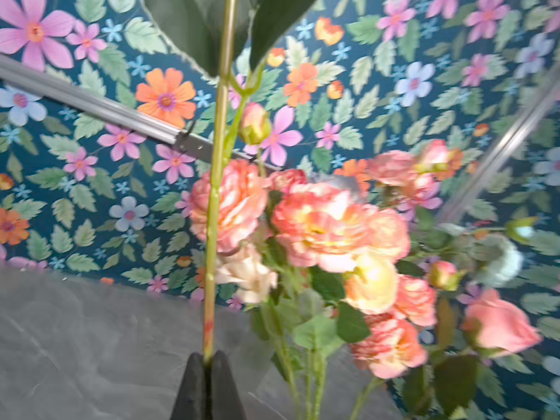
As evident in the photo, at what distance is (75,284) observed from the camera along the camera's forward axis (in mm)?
584

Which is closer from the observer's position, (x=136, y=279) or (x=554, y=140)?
(x=136, y=279)

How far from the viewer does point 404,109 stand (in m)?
0.762

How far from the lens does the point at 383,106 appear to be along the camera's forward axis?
73.5cm

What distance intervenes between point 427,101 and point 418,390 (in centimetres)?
61.6

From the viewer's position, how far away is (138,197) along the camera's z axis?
1.963 feet

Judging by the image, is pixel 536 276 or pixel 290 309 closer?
pixel 290 309

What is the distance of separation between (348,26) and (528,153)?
0.608 m

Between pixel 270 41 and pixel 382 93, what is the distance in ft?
2.341

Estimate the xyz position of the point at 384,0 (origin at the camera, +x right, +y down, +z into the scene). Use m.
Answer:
(0.193, -0.385, 0.616)

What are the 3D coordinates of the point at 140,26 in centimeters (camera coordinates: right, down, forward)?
(-25.0, -31.1, 46.9)

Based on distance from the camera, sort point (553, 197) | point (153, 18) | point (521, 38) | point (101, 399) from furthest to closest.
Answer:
point (553, 197) → point (521, 38) → point (101, 399) → point (153, 18)

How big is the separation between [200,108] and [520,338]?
554 mm

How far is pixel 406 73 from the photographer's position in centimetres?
71.8

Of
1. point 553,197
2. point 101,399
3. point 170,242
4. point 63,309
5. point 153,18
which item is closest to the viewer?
point 153,18

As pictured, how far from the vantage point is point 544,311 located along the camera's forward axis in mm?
815

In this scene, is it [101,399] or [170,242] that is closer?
[101,399]

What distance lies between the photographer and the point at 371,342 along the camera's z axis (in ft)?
1.244

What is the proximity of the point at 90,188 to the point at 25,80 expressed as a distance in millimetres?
219

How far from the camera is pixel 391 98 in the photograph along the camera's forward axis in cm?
73.2

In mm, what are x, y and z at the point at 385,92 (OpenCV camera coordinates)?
(226, -249, 719)

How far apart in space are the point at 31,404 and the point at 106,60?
0.556 m

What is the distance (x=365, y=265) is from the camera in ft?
1.202
